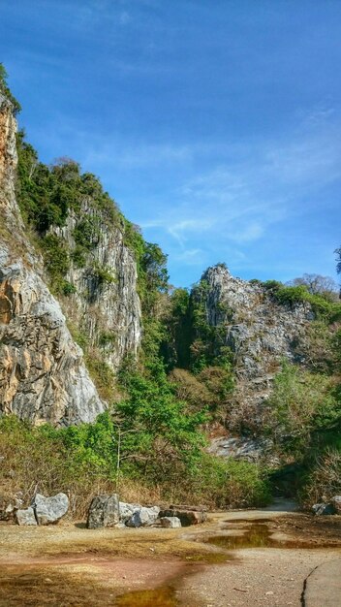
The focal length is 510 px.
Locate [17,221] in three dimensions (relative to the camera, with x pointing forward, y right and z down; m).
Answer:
(27.66, -8.23, -4.42)

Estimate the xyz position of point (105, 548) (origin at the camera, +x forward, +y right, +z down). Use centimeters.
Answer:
(908, -116, 433)

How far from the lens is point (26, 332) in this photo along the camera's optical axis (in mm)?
23656

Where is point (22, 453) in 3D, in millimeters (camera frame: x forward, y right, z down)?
(14586, -4204, 4259)

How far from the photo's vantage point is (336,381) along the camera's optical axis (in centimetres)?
3359

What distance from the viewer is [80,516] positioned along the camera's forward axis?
1355 centimetres

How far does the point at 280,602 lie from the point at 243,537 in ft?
19.9

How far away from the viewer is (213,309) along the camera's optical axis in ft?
149

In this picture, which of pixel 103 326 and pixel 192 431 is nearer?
pixel 192 431

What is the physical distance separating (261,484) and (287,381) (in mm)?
11748

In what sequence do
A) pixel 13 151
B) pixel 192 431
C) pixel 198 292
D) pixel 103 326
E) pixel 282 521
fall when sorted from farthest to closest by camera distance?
pixel 198 292 > pixel 103 326 > pixel 13 151 > pixel 192 431 > pixel 282 521

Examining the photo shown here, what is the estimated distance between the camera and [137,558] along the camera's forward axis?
824 centimetres

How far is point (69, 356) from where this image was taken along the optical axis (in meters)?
26.3

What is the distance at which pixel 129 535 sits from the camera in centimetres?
1108

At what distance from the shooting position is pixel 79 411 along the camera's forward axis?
2567 cm

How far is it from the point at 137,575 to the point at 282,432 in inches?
1007

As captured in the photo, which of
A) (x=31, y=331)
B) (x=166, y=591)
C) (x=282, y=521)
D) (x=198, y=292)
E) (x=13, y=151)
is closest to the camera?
(x=166, y=591)

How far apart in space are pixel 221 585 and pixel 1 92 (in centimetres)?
2885

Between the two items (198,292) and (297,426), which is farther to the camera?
(198,292)

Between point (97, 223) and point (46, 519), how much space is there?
27119 mm

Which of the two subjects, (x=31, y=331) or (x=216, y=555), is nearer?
(x=216, y=555)

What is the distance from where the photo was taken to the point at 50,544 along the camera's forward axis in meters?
9.25

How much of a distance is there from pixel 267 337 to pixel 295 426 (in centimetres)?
1619
